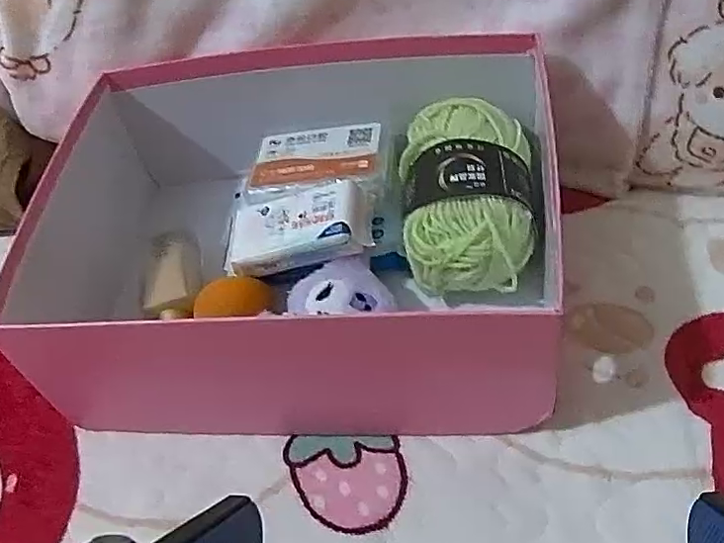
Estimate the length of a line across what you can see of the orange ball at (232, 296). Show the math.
Real span ≈ 4.6 cm
Edge pixels: (195, 297), (273, 295)
Span in pixels = sqrt((273 - 195)^2 + (297 - 295)^2) = 78 px
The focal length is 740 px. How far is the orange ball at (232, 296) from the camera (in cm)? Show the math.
Distance from the camera = focal length * real span / span in pixels = 740 * 4.6 / 78 = 43.6 cm
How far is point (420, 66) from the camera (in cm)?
42.3
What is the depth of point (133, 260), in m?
0.463
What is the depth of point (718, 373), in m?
0.398
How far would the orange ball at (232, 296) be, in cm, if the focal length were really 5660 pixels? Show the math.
Distance from the camera = focal length * real span / span in pixels = 5660 * 4.6 / 78 = 333.8 cm
